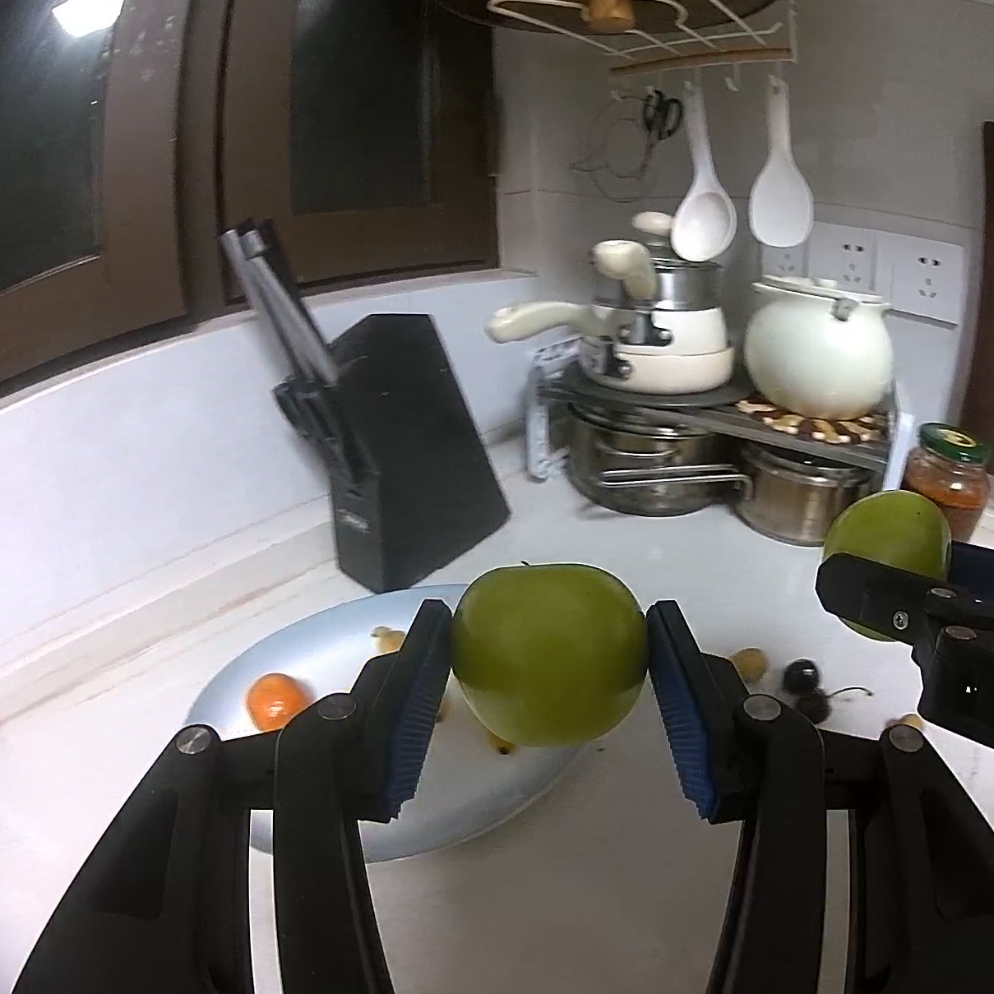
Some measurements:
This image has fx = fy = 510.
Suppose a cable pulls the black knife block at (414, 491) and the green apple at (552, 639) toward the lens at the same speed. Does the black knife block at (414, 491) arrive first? no
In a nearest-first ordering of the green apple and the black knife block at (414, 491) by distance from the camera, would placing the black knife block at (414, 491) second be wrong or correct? correct
